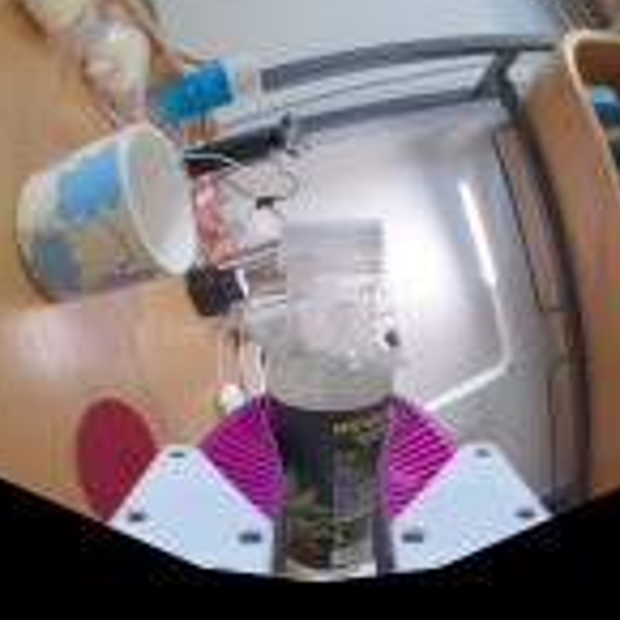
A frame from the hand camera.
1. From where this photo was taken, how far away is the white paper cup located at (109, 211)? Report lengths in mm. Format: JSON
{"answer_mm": 141}
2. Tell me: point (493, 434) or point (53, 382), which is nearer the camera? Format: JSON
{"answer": "point (53, 382)"}
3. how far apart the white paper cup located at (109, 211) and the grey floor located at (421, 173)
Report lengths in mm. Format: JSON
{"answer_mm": 564}
